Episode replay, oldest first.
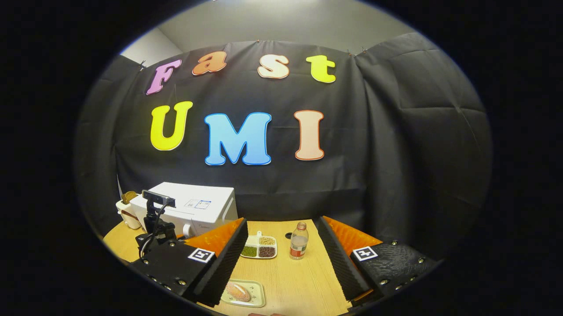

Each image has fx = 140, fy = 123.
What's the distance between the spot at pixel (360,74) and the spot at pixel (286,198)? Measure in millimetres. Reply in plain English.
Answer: ~1026 mm
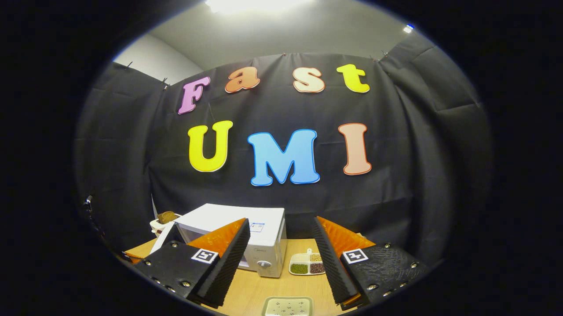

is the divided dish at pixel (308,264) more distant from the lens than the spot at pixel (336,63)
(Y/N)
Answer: N
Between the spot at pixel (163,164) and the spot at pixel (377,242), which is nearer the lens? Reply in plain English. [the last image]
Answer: The nearer one is the spot at pixel (377,242).
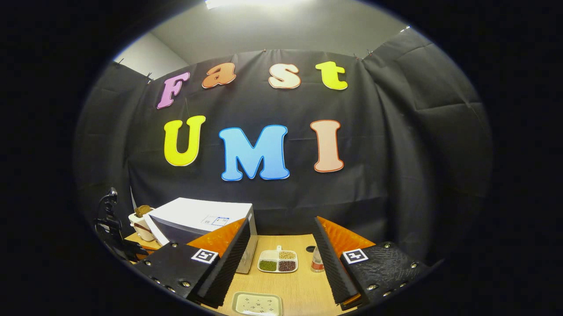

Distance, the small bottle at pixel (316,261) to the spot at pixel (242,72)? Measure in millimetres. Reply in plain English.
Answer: I get 1085 mm.
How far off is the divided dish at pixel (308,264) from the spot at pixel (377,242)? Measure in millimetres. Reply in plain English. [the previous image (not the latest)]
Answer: About 471 mm apart.
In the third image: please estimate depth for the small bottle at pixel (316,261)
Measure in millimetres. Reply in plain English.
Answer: 342 mm, roughly.
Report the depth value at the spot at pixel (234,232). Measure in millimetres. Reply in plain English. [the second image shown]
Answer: Looks like 109 mm.
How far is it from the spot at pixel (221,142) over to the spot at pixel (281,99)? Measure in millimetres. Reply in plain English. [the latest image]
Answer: 388 mm
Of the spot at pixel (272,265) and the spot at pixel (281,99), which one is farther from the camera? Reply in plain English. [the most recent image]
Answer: It's the spot at pixel (281,99).
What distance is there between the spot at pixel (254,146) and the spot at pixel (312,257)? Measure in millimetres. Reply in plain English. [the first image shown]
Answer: Just about 627 mm.
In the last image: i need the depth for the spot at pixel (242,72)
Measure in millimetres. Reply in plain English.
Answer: Approximately 652 mm.
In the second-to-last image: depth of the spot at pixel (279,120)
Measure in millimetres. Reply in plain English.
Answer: Around 668 mm.
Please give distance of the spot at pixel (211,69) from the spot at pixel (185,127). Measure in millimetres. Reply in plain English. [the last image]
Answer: Around 474 mm.
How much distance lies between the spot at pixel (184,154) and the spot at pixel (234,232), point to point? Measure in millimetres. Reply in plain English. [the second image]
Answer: The distance is about 795 mm.
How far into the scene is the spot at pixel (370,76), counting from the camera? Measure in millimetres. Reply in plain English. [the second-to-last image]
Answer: Estimated at 620 mm.
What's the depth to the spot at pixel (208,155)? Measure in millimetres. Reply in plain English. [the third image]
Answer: About 641 mm from the camera.
